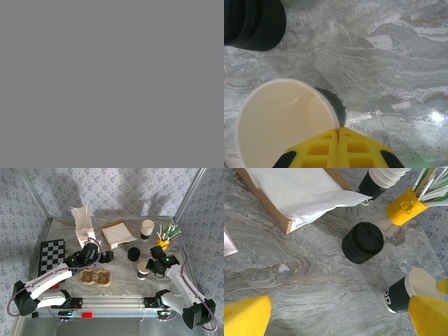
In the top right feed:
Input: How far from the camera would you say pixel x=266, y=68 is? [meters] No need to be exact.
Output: Around 0.22 meters.
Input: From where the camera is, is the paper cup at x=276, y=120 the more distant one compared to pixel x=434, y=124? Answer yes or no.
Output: no
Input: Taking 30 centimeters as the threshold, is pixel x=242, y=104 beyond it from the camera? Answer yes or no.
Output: no
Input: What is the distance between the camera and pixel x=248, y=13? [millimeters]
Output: Somewhere near 143 millimeters.
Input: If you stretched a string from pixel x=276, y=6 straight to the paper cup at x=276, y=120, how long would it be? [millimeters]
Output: Roughly 143 millimeters in a straight line.
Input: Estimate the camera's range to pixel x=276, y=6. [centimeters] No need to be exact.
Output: The camera is 17 centimeters from pixel x=276, y=6.
